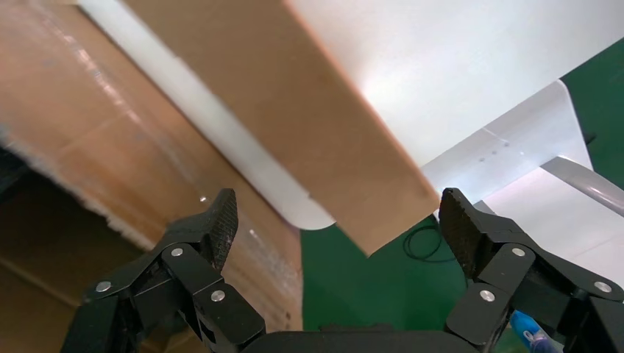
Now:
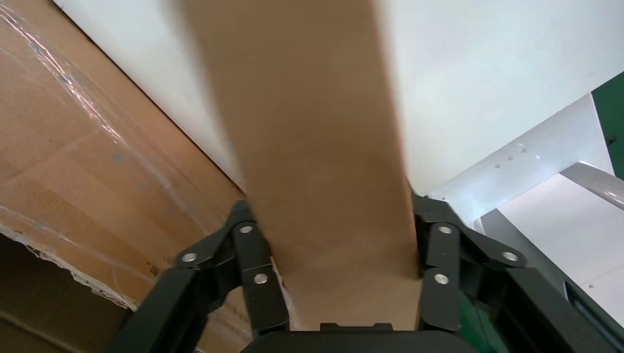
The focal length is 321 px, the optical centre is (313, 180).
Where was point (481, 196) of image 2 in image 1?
[467, 188]
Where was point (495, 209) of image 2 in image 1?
[481, 201]
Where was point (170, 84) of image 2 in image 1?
[177, 76]
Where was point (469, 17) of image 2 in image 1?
[436, 19]
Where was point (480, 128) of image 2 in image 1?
[450, 118]
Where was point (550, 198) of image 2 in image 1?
[531, 190]
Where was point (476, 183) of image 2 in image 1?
[462, 176]
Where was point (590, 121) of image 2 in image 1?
[568, 118]
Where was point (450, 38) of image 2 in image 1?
[420, 38]
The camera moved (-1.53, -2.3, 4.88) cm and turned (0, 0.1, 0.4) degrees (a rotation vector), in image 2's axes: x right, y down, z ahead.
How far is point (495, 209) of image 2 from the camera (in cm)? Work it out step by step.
In image 1: (481, 201)
Lens distortion: small
Without the rotation = (481, 201) rotated by (0, -0.1, -0.4) degrees = (480, 200)
Shift in x = 480 − 495 = -15 px
Pixels from centre = 480 − 313 = 167 px
Depth = (focal length × move right − pixels from centre × move ahead) / shift = (321 × (-1.53) − 167 × 4.88) / (-15) = (-491.13 − 814.96) / (-15) = -1306.09 / (-15) = 87.1 cm
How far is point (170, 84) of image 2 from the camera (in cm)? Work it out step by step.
In image 1: (177, 76)
Lens distortion: small
Without the rotation = (177, 76) rotated by (0, -0.1, -0.4) degrees = (176, 77)
Shift in y = 77 − 84 = -7 px, too small to triangulate
Depth ≈ 31.0 cm
